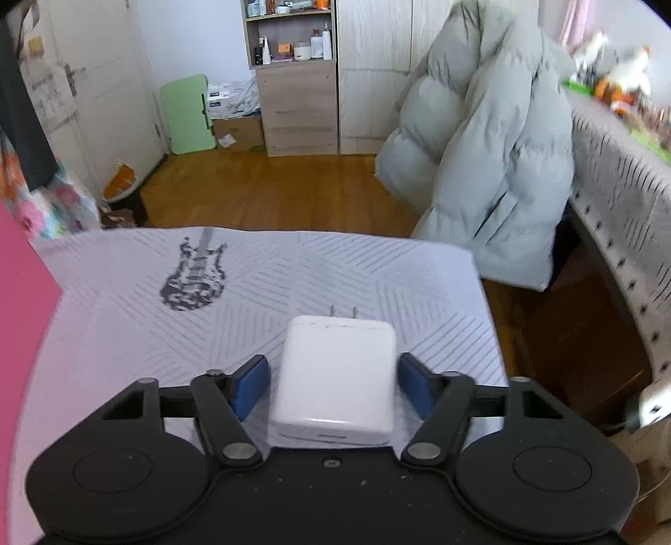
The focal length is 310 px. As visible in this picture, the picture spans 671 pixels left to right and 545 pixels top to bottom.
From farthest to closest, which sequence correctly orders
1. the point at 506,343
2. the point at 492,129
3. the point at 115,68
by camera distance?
1. the point at 115,68
2. the point at 506,343
3. the point at 492,129

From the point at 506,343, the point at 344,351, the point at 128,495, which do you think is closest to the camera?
the point at 128,495

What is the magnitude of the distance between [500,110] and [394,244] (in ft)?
1.361

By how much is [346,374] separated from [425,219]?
0.525m

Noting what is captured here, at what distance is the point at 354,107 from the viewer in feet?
5.094

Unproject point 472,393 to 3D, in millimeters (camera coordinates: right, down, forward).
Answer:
(40, 29, 80)

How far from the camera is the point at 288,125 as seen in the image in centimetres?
166.2

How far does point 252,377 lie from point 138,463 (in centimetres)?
6.6

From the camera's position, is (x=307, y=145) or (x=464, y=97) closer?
(x=464, y=97)

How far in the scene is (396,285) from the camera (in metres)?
0.193

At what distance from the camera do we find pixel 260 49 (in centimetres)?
134.9

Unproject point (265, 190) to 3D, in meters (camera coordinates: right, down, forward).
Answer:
(-0.343, -0.531, 1.568)

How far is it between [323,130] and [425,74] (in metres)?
1.163

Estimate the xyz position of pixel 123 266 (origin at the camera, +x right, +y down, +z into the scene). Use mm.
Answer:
(-166, -20, 211)

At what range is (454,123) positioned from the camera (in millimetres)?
586

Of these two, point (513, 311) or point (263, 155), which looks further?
point (263, 155)

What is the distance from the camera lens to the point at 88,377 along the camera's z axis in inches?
5.97

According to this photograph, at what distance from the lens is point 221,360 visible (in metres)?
0.163

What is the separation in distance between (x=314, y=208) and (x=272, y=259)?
129.9cm

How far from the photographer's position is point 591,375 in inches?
19.82

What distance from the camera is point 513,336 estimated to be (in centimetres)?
91.6

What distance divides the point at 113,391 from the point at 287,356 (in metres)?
0.121

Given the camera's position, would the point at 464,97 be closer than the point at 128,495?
No
